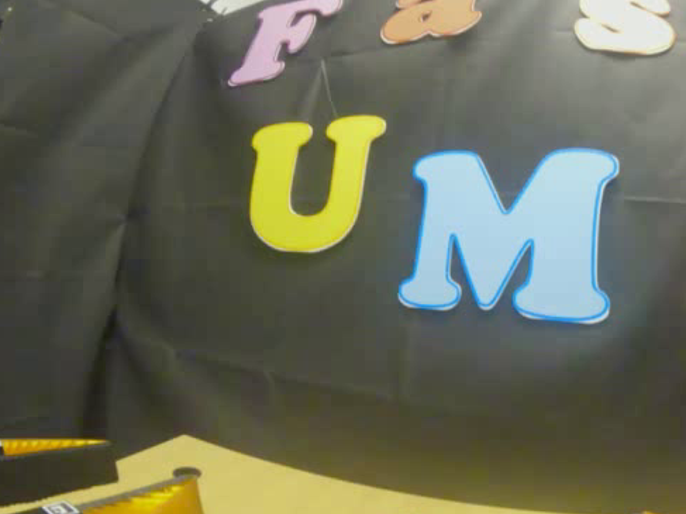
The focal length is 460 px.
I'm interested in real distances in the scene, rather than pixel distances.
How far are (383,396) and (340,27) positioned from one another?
0.93m

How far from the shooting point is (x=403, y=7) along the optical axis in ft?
3.02

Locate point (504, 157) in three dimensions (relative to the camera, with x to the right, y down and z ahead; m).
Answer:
(0.255, -0.195, 0.711)

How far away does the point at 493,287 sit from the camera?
2.212 ft

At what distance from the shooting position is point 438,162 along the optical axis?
2.539ft

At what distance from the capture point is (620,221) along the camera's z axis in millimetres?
581

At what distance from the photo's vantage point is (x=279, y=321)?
2.891 ft

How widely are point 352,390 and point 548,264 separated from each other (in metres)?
0.42

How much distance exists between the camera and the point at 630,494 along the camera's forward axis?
506mm

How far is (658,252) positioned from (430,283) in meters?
0.37

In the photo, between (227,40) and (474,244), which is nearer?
(474,244)

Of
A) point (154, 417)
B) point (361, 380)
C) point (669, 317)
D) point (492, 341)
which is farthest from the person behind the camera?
point (154, 417)

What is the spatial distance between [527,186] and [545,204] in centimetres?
4.9

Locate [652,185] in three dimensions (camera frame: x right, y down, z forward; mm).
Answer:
(449, -143, 563)

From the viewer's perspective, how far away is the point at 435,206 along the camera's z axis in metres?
0.76

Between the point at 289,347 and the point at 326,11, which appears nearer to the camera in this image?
the point at 289,347

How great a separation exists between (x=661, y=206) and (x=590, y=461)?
1.547 ft

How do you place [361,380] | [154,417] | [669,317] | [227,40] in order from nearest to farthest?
[669,317] < [361,380] < [154,417] < [227,40]

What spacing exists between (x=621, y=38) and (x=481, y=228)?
1.650 ft

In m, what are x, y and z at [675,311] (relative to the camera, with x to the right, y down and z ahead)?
(0.463, 0.078, 0.510)

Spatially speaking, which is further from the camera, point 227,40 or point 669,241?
point 227,40

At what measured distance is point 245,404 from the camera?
89.3cm

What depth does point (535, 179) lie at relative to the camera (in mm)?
667
